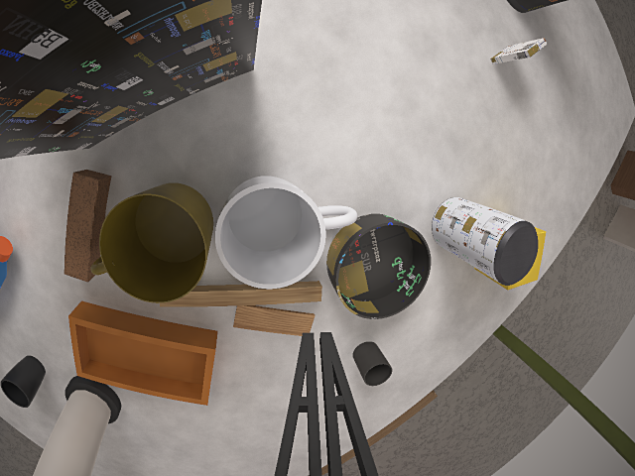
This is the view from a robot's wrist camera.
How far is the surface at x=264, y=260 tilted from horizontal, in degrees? 87 degrees.
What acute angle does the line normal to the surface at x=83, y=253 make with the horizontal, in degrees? 89 degrees.
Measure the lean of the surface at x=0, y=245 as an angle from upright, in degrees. 1 degree.
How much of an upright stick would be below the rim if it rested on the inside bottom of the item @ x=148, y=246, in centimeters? 8.2 cm.
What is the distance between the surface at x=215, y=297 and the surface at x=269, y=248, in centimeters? 7.9 cm.
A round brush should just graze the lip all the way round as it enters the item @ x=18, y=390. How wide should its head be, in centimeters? 4.8 cm.
